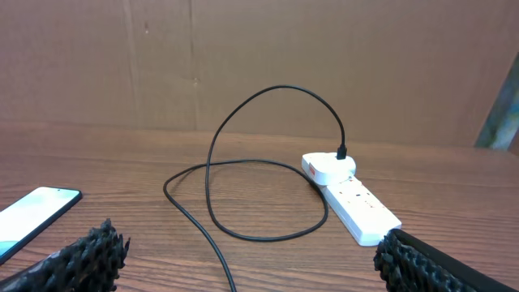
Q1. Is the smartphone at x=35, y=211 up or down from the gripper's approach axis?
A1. You'd move down.

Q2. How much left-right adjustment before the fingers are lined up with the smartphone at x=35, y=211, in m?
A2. 0.303 m to the left, approximately.

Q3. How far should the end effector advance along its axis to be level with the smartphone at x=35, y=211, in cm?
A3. Around 21.1 cm to go.

